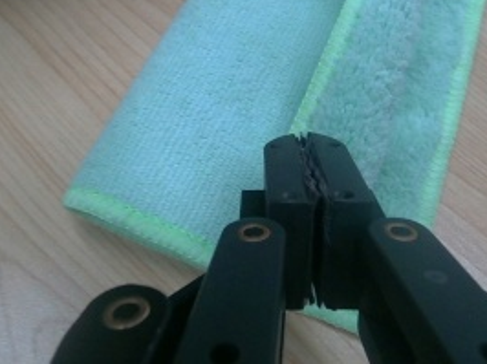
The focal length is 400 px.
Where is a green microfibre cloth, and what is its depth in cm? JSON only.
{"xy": [312, 0], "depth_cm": 17.7}
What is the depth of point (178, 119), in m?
0.150
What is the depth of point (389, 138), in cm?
13.6
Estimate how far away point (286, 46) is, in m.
0.167
